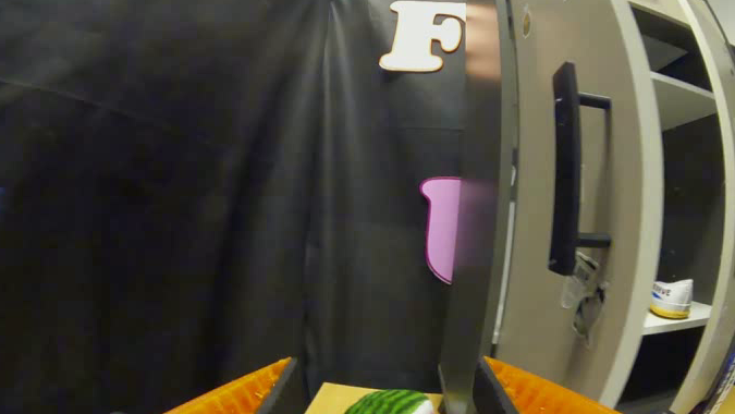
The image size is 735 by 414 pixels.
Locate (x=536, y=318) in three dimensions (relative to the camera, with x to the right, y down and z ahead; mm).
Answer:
(152, 116, 274)

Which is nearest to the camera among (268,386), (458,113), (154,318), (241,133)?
(268,386)

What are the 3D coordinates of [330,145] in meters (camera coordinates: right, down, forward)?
(-0.101, -0.189, 0.923)

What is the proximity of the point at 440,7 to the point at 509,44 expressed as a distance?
2.204 ft

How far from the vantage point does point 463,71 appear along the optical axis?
34.14 inches

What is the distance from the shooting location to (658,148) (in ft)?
0.449

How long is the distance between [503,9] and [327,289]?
821 mm

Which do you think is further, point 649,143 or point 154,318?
point 154,318

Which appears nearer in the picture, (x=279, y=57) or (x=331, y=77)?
(x=279, y=57)

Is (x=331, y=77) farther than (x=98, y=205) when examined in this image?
Yes

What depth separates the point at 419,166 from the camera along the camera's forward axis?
884 mm

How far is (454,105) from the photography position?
0.869 m

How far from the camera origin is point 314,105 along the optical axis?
0.903m

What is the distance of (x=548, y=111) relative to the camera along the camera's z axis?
289 millimetres

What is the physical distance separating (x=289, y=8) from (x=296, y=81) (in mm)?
224

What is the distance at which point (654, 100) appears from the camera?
0.450 ft

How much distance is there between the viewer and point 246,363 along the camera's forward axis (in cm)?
67.1

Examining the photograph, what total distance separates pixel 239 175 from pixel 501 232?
49.5 cm

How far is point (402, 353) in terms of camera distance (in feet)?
2.861

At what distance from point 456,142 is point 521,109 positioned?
0.494 metres

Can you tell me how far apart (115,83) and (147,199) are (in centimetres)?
18.7

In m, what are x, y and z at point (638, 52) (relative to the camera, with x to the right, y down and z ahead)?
(0.158, -0.105, 0.139)

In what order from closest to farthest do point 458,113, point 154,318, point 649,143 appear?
point 649,143, point 154,318, point 458,113
